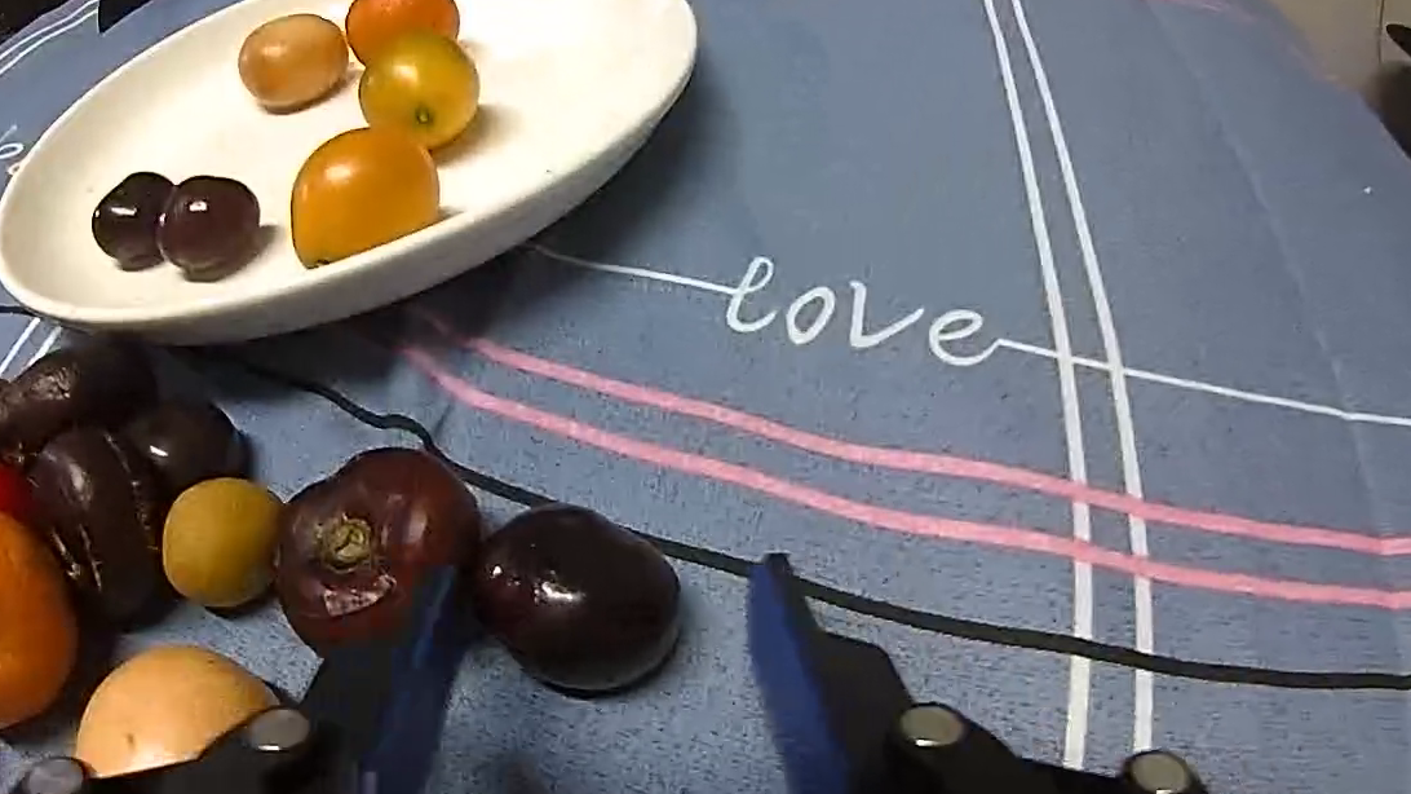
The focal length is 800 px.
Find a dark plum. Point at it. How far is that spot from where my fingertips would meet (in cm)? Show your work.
Where the fingertips would meet: at (616, 593), depth ≈ 12.9 cm
Dark plum: at (578, 595), depth ≈ 12.2 cm
Forward = object depth − fingertip depth = 12.2 − 12.9 = -0.7 cm
Right of the fingertips ≈ -0.6 cm
Down from the fingertips ≈ -0.2 cm
Total distance = √(forward² + right² + down²) = √((-0.7)² + (-0.6)² + (-0.2)²) = 0.9 cm
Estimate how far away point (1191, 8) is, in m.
0.298
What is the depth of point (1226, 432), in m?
0.143
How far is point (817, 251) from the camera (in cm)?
20.2
